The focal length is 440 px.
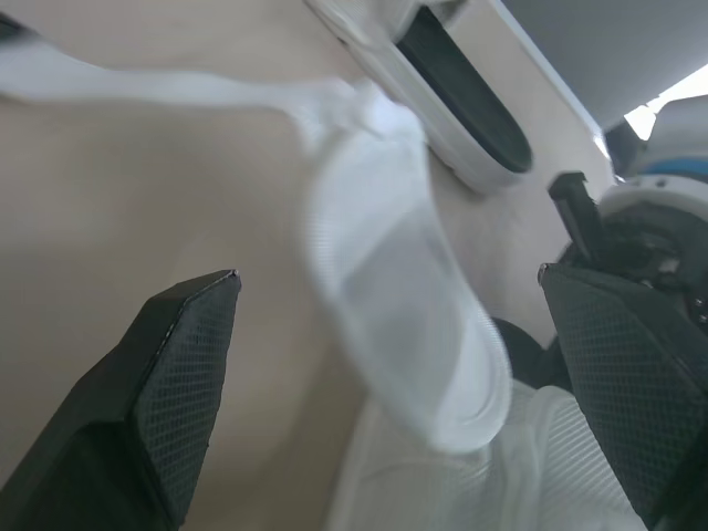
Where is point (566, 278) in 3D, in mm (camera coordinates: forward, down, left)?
(91, 3, -44)

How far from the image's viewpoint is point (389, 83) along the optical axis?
257 millimetres

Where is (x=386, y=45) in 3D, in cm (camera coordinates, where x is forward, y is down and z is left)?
(24.7, -12.4, -1.7)

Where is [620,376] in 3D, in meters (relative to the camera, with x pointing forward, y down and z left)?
(0.072, 0.019, -0.044)

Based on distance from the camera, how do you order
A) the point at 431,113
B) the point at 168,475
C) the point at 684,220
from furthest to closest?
the point at 431,113
the point at 684,220
the point at 168,475

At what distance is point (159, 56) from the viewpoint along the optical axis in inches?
6.44

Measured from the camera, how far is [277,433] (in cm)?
12.5

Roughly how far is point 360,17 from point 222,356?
221 mm

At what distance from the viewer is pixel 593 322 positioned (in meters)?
0.08

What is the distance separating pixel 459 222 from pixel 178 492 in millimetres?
218

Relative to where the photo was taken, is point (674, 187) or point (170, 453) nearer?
point (170, 453)

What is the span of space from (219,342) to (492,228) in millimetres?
229

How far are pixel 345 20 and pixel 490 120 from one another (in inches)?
4.13

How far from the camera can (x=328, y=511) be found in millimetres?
123

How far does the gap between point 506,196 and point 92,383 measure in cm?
30.2

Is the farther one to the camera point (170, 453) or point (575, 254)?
point (575, 254)

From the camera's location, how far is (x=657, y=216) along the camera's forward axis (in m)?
0.18

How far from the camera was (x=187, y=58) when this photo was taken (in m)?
0.17

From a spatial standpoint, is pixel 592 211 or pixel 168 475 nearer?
pixel 168 475

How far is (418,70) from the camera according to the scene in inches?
9.79

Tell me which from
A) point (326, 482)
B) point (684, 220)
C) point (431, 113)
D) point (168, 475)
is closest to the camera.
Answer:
point (168, 475)

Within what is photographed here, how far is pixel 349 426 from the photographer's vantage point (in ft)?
0.45

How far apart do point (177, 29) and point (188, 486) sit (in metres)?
0.18
